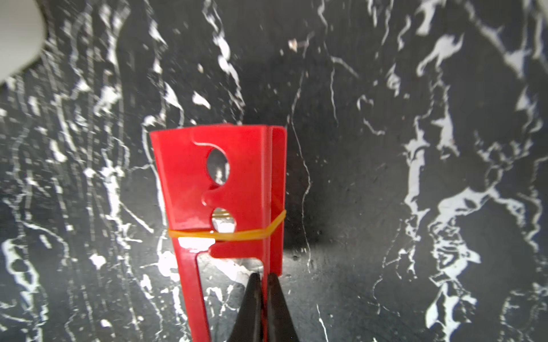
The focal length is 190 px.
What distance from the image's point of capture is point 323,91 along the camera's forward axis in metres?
0.106

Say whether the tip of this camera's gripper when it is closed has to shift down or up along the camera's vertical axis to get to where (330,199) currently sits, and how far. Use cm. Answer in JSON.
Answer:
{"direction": "up", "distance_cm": 3.6}

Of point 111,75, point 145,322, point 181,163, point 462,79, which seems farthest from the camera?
point 145,322

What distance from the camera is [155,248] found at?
13.4cm

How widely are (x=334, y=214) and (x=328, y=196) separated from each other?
0.037 feet

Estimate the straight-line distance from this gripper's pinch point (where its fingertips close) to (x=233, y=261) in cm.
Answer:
4.1

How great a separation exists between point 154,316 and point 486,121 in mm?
240

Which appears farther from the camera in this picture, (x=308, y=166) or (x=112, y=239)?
(x=112, y=239)

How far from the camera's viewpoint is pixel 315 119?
10.9 cm

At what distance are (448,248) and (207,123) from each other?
0.519 feet

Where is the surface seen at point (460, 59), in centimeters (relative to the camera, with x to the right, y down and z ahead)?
(9.8, -5.3, 9.7)

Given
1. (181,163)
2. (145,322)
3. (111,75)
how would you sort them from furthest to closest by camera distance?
(145,322) > (111,75) > (181,163)

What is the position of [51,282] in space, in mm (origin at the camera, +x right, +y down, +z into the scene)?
(-169, 80, 150)

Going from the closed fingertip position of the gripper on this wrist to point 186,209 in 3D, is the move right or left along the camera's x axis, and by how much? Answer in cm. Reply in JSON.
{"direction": "left", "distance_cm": 2.9}

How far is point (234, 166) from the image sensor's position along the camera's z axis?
0.207 feet

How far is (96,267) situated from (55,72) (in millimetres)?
127

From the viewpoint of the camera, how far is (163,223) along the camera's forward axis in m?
0.130

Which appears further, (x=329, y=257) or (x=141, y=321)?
(x=141, y=321)

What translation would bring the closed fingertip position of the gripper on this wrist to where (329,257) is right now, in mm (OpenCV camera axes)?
(38, -1, 26)

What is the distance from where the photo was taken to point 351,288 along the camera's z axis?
0.402ft

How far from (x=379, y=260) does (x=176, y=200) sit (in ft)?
0.393

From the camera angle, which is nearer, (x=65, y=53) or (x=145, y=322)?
(x=65, y=53)

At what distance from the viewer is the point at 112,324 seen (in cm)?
14.9

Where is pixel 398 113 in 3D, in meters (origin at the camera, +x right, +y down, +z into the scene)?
(0.071, -0.030, 0.104)

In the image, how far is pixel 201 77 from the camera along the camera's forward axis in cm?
11.3

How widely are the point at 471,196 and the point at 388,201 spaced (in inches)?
1.70

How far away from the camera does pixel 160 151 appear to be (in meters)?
0.063
